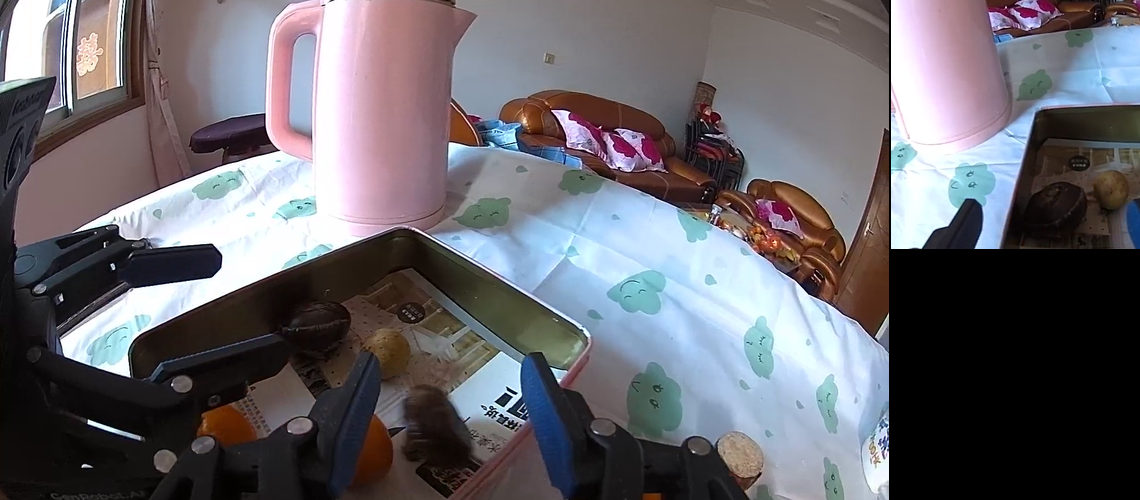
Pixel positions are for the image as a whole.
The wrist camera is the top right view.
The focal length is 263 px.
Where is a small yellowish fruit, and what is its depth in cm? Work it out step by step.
Location: (1111, 190)
Edges: (1111, 170), (1111, 210)
Size in pixels = 210 - 170 = 40 px
Real size ≈ 2.8 cm
Depth = focal length · real size / size in pixels = 263 · 2.8 / 40 = 18.4 cm
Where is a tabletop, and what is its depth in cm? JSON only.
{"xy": [1104, 66], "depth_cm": 36.5}
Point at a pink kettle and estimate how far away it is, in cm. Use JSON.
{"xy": [933, 36], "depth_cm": 20.9}
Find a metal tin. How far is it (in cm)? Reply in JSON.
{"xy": [1117, 117], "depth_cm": 22.9}
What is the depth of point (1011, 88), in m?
0.365
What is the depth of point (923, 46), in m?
0.209
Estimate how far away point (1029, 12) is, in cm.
251.9
